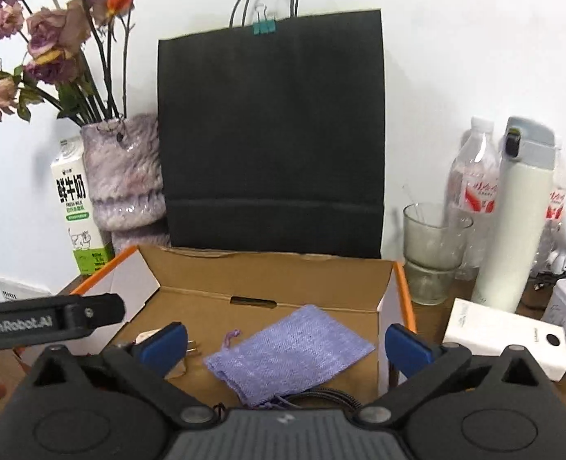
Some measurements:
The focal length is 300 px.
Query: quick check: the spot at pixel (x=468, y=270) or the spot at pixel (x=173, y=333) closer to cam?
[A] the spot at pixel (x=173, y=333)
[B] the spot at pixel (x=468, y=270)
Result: [A] the spot at pixel (x=173, y=333)
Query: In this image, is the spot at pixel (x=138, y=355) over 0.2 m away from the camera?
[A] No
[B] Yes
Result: [A] No
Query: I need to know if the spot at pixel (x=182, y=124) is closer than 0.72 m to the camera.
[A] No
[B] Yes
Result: [B] Yes
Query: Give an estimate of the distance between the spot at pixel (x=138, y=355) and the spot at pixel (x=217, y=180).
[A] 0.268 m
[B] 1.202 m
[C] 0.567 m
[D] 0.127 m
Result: [A] 0.268 m
